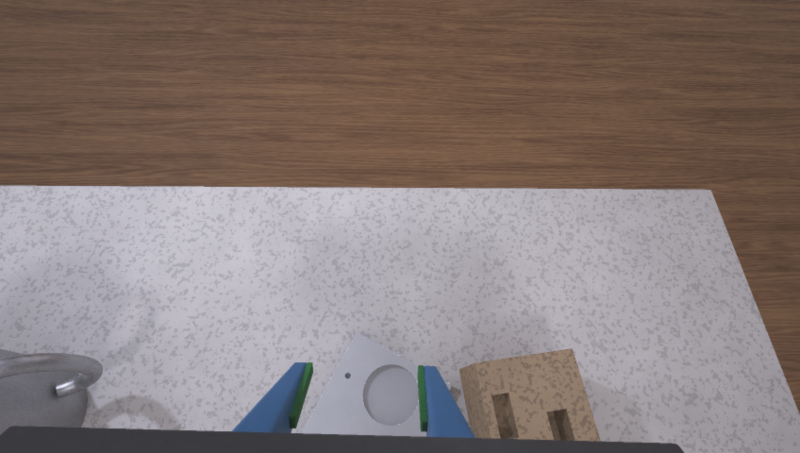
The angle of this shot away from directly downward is 24 degrees.
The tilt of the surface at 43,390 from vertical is 4 degrees.
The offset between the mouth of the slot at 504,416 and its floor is 1.0cm.
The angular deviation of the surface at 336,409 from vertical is 90 degrees.
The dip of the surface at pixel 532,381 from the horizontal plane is 0 degrees.
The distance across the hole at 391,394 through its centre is 4.2cm.
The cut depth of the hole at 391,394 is 0.5cm.
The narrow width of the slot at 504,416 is 1.1cm.
